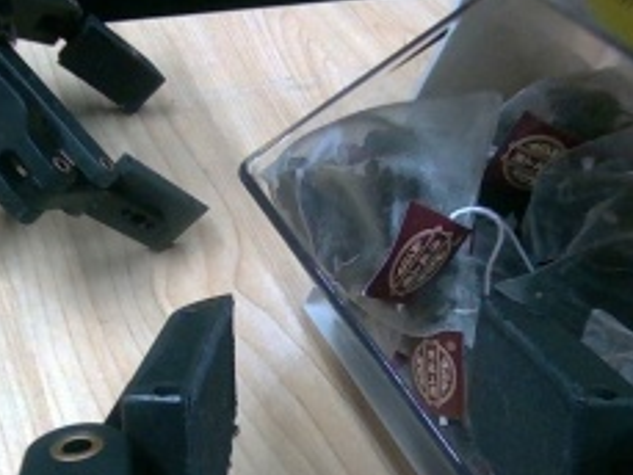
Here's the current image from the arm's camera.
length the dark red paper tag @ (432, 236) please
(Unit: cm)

2.2 cm.

